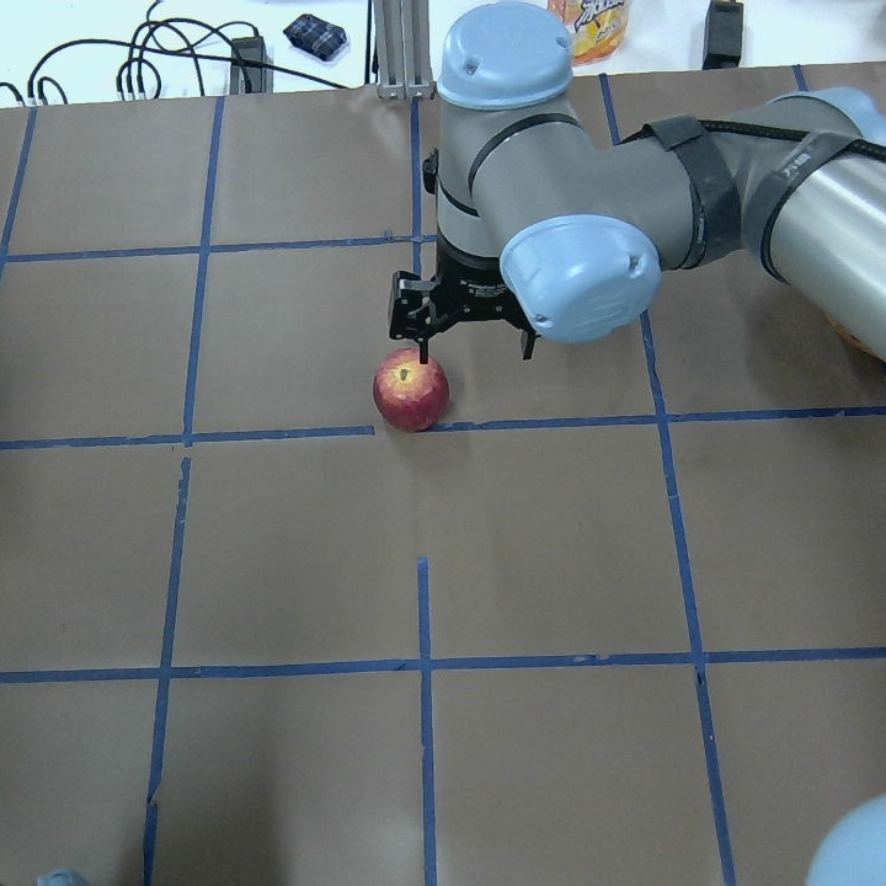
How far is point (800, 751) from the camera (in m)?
0.740
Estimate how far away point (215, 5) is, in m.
1.283
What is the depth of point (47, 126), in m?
1.087
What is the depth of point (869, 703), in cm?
75.3
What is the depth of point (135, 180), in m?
1.042
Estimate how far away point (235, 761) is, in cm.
76.1
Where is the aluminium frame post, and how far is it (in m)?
(403, 27), 0.976 m
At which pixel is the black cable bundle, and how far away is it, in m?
(246, 53), 1.186 m
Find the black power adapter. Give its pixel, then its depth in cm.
(724, 21), 117.5 cm
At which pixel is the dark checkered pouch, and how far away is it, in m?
(321, 39), 1.210 m
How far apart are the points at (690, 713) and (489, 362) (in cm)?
39.2
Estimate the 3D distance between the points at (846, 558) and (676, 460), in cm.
17.6
